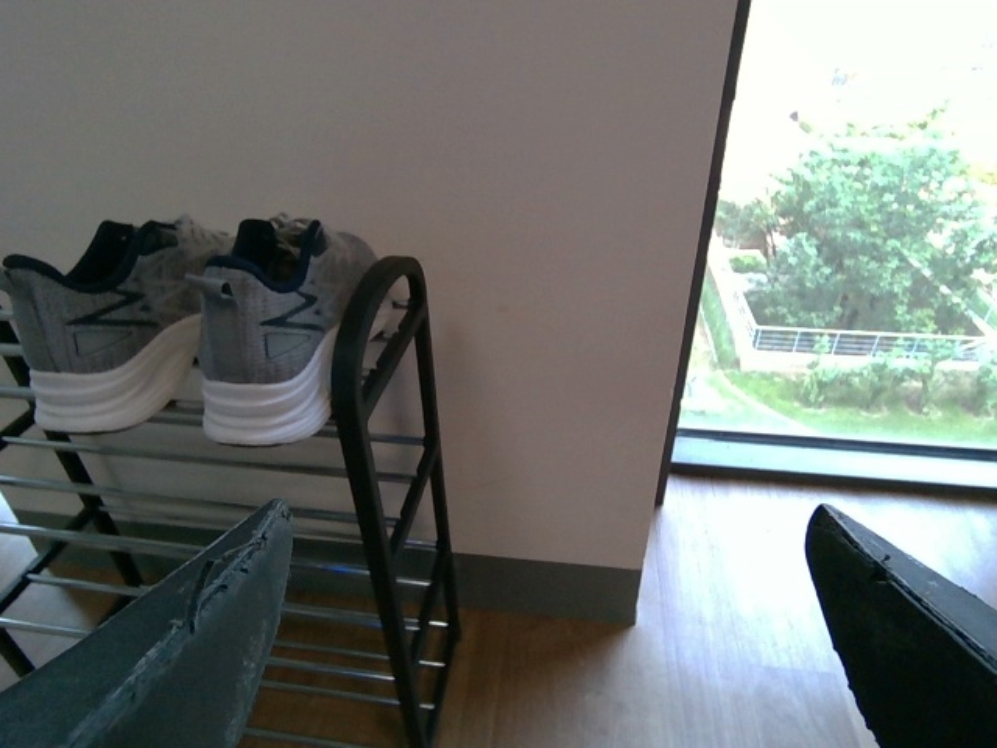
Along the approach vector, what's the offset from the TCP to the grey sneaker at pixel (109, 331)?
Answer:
27.2 centimeters.
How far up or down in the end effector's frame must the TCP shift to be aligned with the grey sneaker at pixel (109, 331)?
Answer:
Go 9.6 centimeters down.
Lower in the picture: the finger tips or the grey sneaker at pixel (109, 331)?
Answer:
The finger tips are lower in the picture.
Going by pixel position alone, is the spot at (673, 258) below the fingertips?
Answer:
No.
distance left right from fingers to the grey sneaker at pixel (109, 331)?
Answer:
Roughly 25.2 centimeters left.
